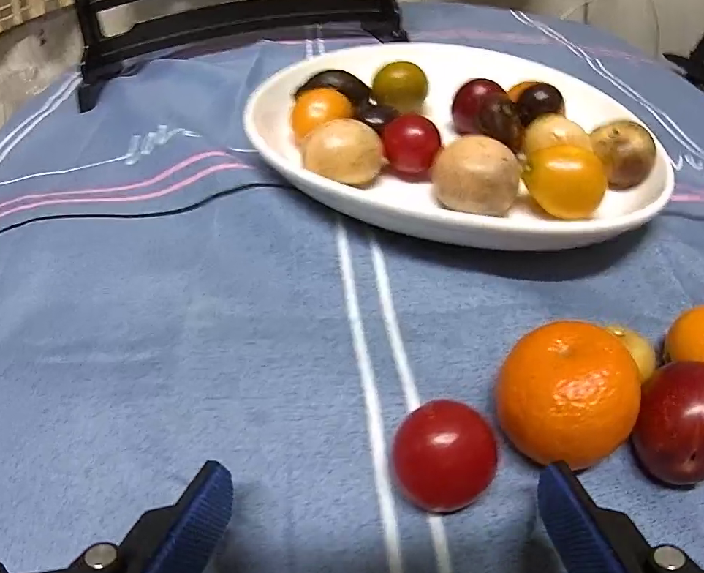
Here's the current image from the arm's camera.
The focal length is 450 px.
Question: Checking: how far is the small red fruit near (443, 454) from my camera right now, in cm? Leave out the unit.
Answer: 10.6

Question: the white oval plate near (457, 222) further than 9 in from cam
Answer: No.

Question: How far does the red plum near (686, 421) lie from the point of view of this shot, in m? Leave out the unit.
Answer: 0.102

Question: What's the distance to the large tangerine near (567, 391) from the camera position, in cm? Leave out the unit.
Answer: 10.9

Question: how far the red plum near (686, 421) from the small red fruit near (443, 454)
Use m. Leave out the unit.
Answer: 0.077

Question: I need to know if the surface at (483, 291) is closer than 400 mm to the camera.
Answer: Yes.

